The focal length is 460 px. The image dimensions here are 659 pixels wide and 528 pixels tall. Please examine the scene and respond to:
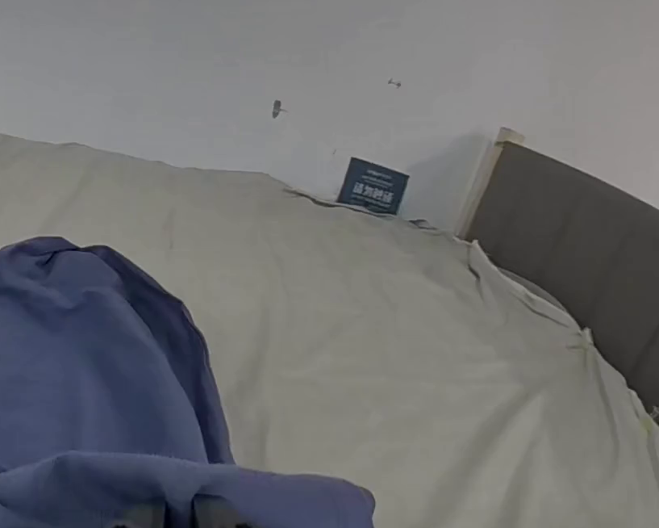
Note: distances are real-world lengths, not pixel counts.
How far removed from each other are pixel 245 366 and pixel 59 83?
2.877 feet

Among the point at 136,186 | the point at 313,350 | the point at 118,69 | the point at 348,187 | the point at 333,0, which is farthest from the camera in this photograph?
the point at 348,187

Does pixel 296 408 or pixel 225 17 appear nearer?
pixel 296 408

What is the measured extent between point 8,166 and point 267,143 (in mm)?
616

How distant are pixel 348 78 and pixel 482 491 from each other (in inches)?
38.18

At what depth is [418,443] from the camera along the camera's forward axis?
0.38 m

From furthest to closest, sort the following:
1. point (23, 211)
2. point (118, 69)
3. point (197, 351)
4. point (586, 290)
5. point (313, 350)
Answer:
point (118, 69), point (586, 290), point (23, 211), point (313, 350), point (197, 351)

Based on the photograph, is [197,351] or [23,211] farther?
[23,211]

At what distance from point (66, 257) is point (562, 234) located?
0.93 metres

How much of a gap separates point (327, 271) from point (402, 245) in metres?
0.32

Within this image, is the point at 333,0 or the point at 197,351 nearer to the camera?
the point at 197,351

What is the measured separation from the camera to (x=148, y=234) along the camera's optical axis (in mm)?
555

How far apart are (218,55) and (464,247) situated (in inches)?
28.36

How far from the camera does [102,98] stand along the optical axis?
918mm

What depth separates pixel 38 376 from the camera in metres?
0.26

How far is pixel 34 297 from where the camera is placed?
1.024 feet

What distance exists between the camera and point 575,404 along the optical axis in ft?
1.86

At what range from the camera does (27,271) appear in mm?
322

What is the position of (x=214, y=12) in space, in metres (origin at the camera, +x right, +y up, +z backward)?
(-0.224, 0.574, -0.926)

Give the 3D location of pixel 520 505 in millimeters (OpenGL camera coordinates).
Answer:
(184, -202, -358)

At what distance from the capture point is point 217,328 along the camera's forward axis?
420mm

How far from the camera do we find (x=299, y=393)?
38.0 centimetres

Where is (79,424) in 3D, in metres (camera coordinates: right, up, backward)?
(-0.154, -0.102, -0.246)
